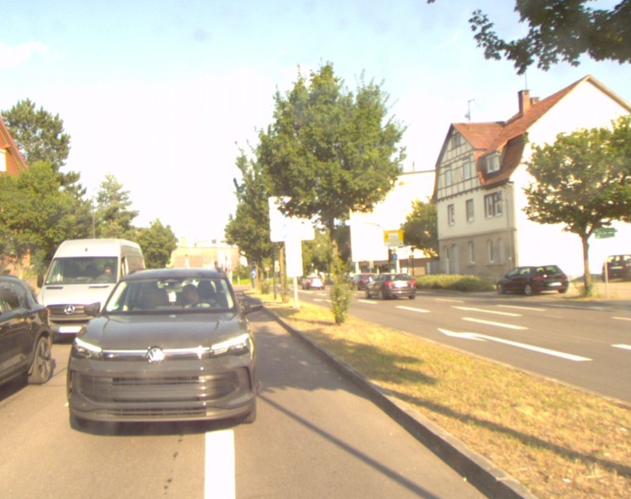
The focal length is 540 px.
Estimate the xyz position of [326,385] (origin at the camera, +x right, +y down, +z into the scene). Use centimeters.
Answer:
(8, 198, 789)

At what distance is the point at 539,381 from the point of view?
8234mm

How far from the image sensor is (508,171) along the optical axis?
36.7 metres

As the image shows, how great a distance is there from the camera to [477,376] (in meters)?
7.97

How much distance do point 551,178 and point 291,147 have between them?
16.4m

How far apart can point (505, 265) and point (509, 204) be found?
3.91 m

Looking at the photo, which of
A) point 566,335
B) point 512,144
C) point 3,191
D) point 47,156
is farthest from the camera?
point 47,156

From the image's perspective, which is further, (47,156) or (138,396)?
(47,156)

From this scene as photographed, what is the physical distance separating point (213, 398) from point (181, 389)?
29 centimetres

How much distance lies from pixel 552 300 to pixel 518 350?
15.7m

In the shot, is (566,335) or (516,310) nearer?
(566,335)

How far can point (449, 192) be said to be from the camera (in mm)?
44252

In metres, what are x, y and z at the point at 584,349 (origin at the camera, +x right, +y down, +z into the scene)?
(4.90, 1.92, 11.34)

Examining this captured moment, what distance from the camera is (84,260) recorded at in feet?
41.5

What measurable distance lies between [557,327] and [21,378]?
13285 mm

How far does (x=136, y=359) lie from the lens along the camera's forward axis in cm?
453

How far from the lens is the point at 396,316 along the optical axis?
1868 centimetres

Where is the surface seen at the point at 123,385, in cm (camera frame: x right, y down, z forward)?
(-166, 116, 434)

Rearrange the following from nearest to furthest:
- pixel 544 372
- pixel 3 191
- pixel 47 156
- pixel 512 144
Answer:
pixel 544 372
pixel 3 191
pixel 512 144
pixel 47 156

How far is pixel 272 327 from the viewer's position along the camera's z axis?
16.2 metres

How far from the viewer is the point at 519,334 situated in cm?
1386

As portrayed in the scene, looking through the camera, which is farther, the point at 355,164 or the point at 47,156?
the point at 47,156

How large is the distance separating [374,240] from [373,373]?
70.1 metres
